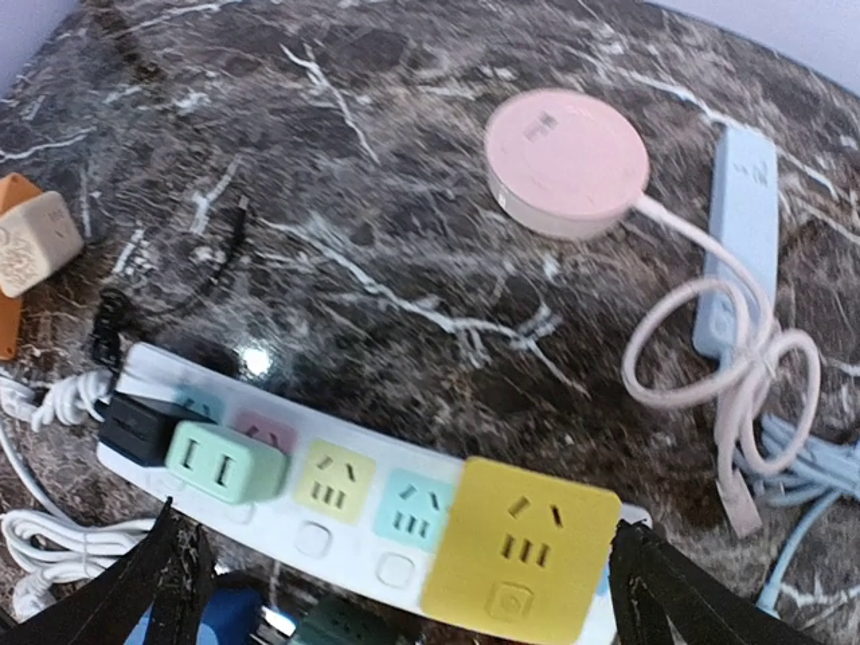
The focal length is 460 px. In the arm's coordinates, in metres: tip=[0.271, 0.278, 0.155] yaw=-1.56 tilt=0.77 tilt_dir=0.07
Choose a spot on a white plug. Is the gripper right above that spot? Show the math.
White plug: pixel (40, 238)
Going straight down, the gripper lands at: (434, 513)
Error right in the picture ≈ -0.264 m
Error up in the picture ≈ 0.153 m
Picture right, in the arm's axes = (cos(yaw), sin(yaw)) = (cos(-1.56), sin(-1.56)) = (0.011, -1.000)
Picture up, in the arm's axes = (-sin(yaw), cos(yaw)) = (1.000, 0.011)
Move = error right * picture right + error up * picture up = -0.264 * (0.011, -1.000) + 0.153 * (1.000, 0.011) = (0.150, 0.266) m
Goal = tip + move = (0.271, 0.278) + (0.150, 0.266) = (0.421, 0.544) m
Distance to move = sqrt(0.150^2 + 0.266^2) = 0.305 m
Lined up (within 0.02 m)? 0.305 >= 0.02, so no
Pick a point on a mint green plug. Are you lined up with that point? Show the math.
Mint green plug: pixel (231, 466)
Going straight down, the gripper lands at: (434, 513)
Error right in the picture ≈ -0.079 m
Error up in the picture ≈ 0.020 m
Picture right, in the arm's axes = (cos(yaw), sin(yaw)) = (cos(-1.56), sin(-1.56)) = (0.011, -1.000)
Picture up, in the arm's axes = (-sin(yaw), cos(yaw)) = (1.000, 0.011)
Move = error right * picture right + error up * picture up = -0.079 * (0.011, -1.000) + 0.020 * (1.000, 0.011) = (0.019, 0.079) m
Goal = tip + move = (0.271, 0.278) + (0.019, 0.079) = (0.290, 0.357) m
Distance to move = sqrt(0.019^2 + 0.079^2) = 0.081 m
Lined up (within 0.02 m)? 0.081 >= 0.02, so no
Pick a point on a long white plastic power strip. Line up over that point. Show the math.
Long white plastic power strip: pixel (341, 554)
Going straight down, the gripper lands at: (434, 513)
Error right in the picture ≈ -0.043 m
Error up in the picture ≈ -0.021 m
Picture right, in the arm's axes = (cos(yaw), sin(yaw)) = (cos(-1.56), sin(-1.56)) = (0.011, -1.000)
Picture up, in the arm's axes = (-sin(yaw), cos(yaw)) = (1.000, 0.011)
Move = error right * picture right + error up * picture up = -0.043 * (0.011, -1.000) + (-0.021) * (1.000, 0.011) = (-0.021, 0.043) m
Goal = tip + move = (0.271, 0.278) + (-0.021, 0.043) = (0.250, 0.321) m
Distance to move = sqrt((-0.021)^2 + 0.043^2) = 0.048 m
Lined up to begin with (within 0.02 m)? 0.048 >= 0.02, so no
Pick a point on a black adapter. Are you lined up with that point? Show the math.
Black adapter: pixel (139, 426)
Going straight down, the gripper lands at: (434, 513)
Error right in the picture ≈ -0.126 m
Error up in the picture ≈ 0.033 m
Picture right, in the arm's axes = (cos(yaw), sin(yaw)) = (cos(-1.56), sin(-1.56)) = (0.011, -1.000)
Picture up, in the arm's axes = (-sin(yaw), cos(yaw)) = (1.000, 0.011)
Move = error right * picture right + error up * picture up = -0.126 * (0.011, -1.000) + 0.033 * (1.000, 0.011) = (0.032, 0.126) m
Goal = tip + move = (0.271, 0.278) + (0.032, 0.126) = (0.303, 0.404) m
Distance to move = sqrt(0.032^2 + 0.126^2) = 0.130 m
Lined up (within 0.02 m)? 0.130 >= 0.02, so no
